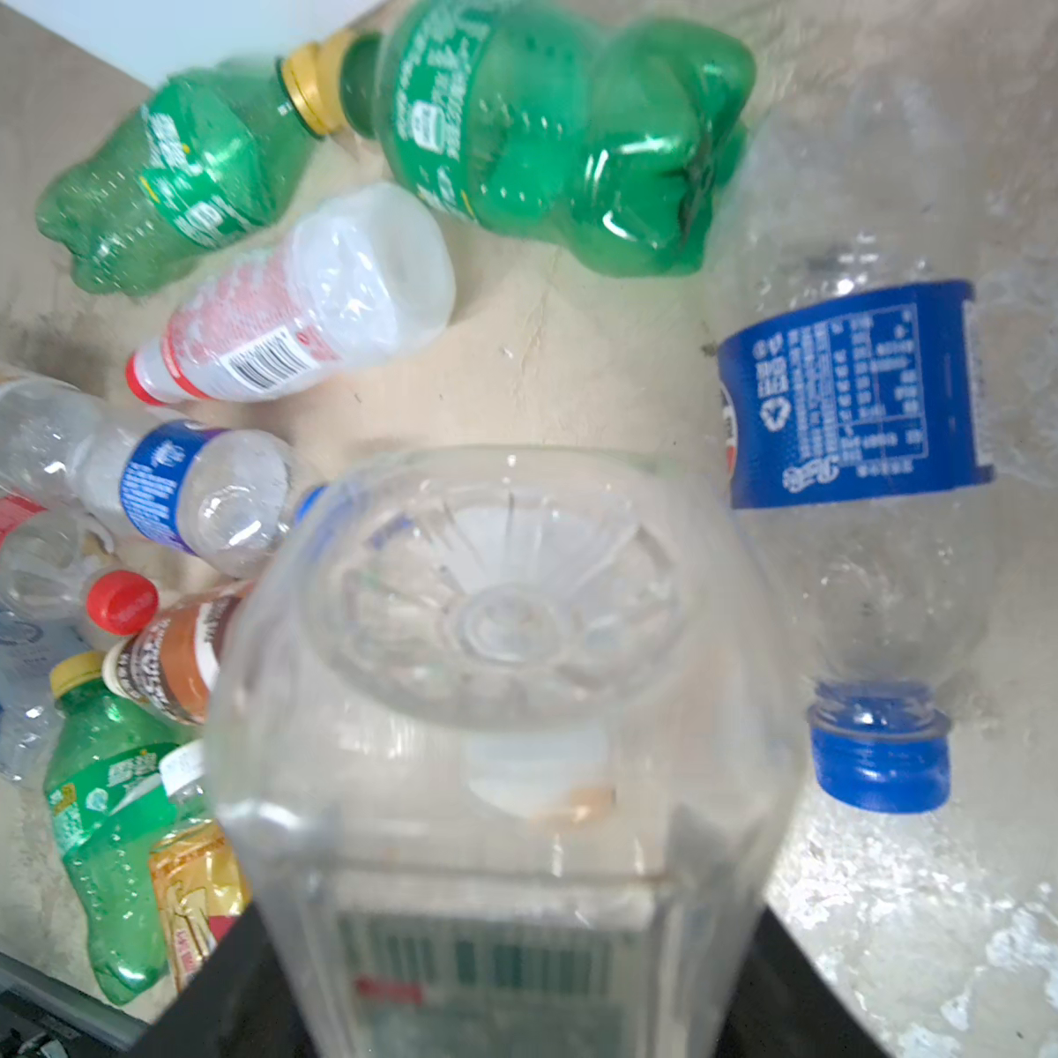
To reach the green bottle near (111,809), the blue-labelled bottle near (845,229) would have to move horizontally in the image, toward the left.
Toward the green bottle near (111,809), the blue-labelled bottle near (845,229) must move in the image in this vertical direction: down.
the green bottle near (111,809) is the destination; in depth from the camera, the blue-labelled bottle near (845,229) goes farther
